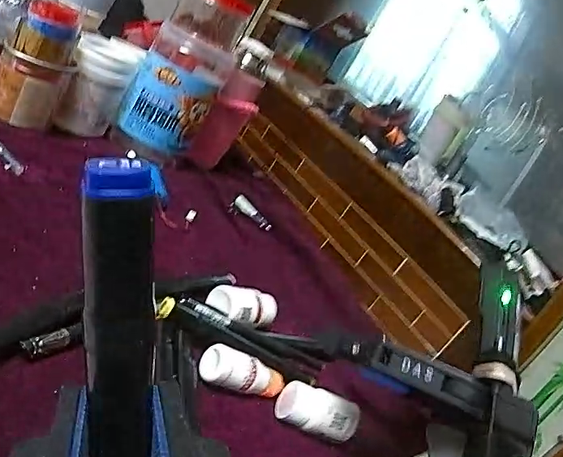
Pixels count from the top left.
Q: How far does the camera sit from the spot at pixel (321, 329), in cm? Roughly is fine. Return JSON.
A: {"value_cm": 52}
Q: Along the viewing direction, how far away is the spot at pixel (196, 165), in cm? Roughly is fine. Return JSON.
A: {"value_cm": 66}
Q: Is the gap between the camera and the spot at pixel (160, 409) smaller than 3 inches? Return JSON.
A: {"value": false}
